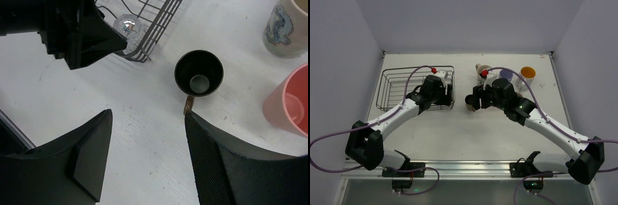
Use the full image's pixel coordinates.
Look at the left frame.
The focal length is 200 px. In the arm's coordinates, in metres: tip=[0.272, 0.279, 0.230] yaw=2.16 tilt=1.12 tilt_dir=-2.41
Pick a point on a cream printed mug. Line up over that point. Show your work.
Cream printed mug: pixel (287, 17)
Going straight down, the gripper lands at: (181, 122)
Offset right in the image ≈ 0.142 m
Offset up in the image ≈ 0.115 m
Image right, in the arm's axes = (cos(yaw), sin(yaw)) = (cos(2.16), sin(2.16)) = (-0.556, 0.831)
Image up, in the arm's axes = (-sin(yaw), cos(yaw)) = (-0.831, -0.556)
Move = offset right * image right + offset up * image up = 0.142 * (-0.556, 0.831) + 0.115 * (-0.831, -0.556) = (-0.175, 0.054) m
Target = tip + move = (0.272, 0.279) + (-0.175, 0.054) = (0.097, 0.333) m
Length of the move = sqrt((-0.175)^2 + 0.054^2) = 0.183 m
Lined up to begin with (within 0.02 m)? 0.183 >= 0.02, so no
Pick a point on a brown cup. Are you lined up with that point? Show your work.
Brown cup: pixel (198, 72)
Going straight down, the gripper lands at: (181, 122)
Offset right in the image ≈ 0.033 m
Offset up in the image ≈ 0.084 m
Image right, in the arm's axes = (cos(yaw), sin(yaw)) = (cos(2.16), sin(2.16)) = (-0.556, 0.831)
Image up, in the arm's axes = (-sin(yaw), cos(yaw)) = (-0.831, -0.556)
Move = offset right * image right + offset up * image up = 0.033 * (-0.556, 0.831) + 0.084 * (-0.831, -0.556) = (-0.088, -0.019) m
Target = tip + move = (0.272, 0.279) + (-0.088, -0.019) = (0.184, 0.260) m
Length of the move = sqrt((-0.088)^2 + (-0.019)^2) = 0.090 m
Lined up (within 0.02 m)? 0.090 >= 0.02, so no
